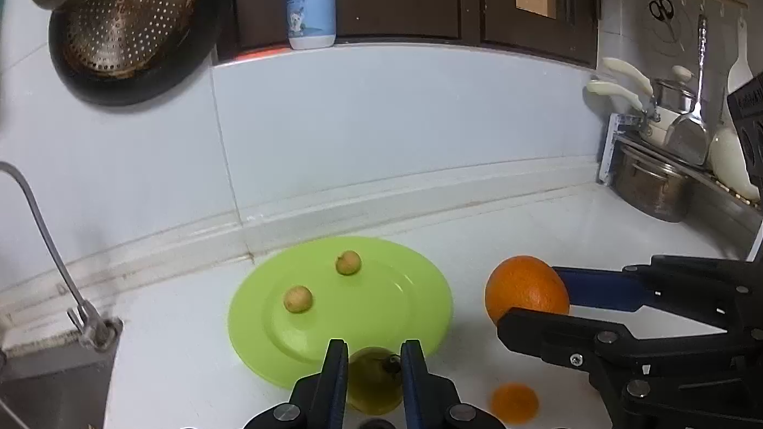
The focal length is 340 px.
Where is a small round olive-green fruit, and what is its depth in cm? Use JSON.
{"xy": [372, 382], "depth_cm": 11.6}
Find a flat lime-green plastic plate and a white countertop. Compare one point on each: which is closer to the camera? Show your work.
Flat lime-green plastic plate: pixel (416, 309), depth: about 31.7 cm
White countertop: pixel (514, 232), depth: about 44.7 cm
Depths: 31.7 < 44.7
Closer to the camera: flat lime-green plastic plate
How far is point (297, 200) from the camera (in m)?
0.423
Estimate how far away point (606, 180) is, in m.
0.589
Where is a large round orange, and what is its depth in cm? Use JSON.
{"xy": [525, 289], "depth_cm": 12.2}
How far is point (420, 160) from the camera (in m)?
0.457
